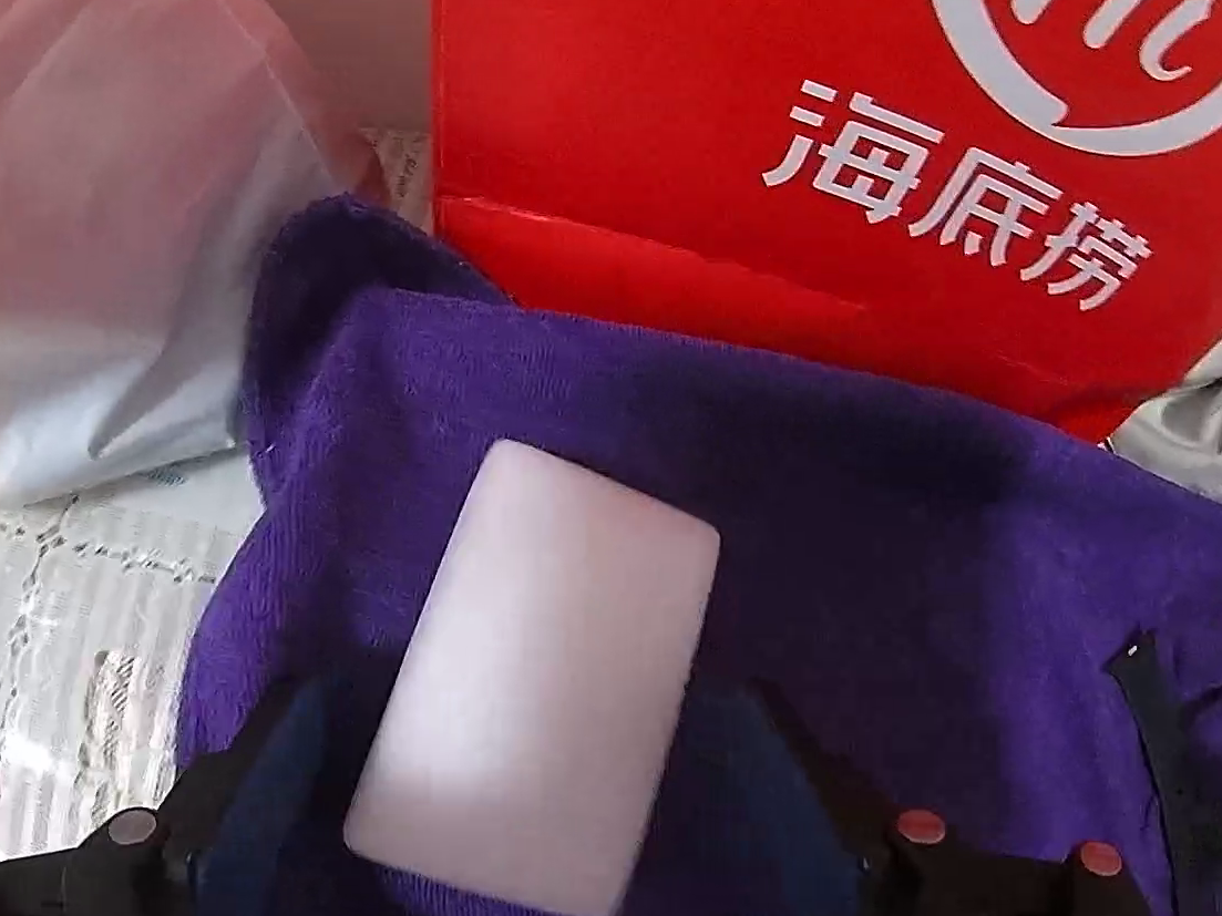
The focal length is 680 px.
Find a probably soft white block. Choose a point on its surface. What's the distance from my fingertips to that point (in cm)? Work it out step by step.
Where the fingertips would meet: pixel (525, 689), depth: about 13.1 cm
Probably soft white block: pixel (537, 685), depth: about 11.3 cm
Forward = object depth - fingertip depth = 11.3 - 13.1 = -1.8 cm
Right of the fingertips: about 0.2 cm
Down from the fingertips: about -0.5 cm
Straight-line distance = sqrt(forward^2 + right^2 + down^2) = sqrt((-1.8)^2 + 0.2^2 + (-0.5)^2) = 1.9 cm
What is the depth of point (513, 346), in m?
0.14
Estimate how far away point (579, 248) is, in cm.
14.4
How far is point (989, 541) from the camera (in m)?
0.17
